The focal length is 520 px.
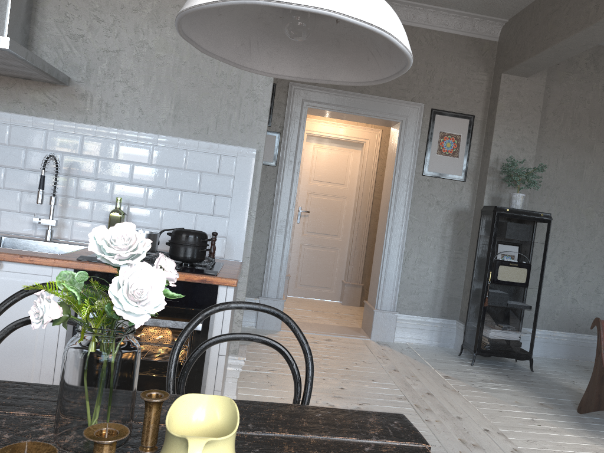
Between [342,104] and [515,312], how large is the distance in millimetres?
2544

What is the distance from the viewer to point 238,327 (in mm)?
3115

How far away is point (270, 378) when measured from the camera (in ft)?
12.0

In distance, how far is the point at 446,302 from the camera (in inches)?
210

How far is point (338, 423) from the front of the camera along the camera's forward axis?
1198 mm

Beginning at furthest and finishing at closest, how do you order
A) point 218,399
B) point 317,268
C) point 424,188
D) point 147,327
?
1. point 317,268
2. point 424,188
3. point 147,327
4. point 218,399

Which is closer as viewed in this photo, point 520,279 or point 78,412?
point 78,412

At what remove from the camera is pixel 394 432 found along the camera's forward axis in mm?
1191

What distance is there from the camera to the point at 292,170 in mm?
5063

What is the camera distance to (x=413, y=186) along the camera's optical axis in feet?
17.2

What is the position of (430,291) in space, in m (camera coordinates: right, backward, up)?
(1.08, -5.31, -0.66)

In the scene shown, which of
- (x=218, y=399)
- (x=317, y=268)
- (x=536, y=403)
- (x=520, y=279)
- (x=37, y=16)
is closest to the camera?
(x=218, y=399)

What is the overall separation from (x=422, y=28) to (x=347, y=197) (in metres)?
2.61

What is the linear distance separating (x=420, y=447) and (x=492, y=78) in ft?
15.9

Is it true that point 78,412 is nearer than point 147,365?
Yes

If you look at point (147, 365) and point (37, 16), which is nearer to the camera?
point (147, 365)

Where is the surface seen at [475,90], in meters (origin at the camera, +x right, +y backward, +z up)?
(1.53, -5.27, 1.37)

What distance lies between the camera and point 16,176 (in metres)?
2.88

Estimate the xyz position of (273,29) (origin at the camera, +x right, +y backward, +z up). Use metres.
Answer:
(-0.09, -0.96, 0.36)

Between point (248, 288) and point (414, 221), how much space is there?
1776mm

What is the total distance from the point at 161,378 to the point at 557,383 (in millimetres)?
3584

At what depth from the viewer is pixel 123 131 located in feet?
9.67

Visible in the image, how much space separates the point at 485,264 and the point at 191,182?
2.91 meters
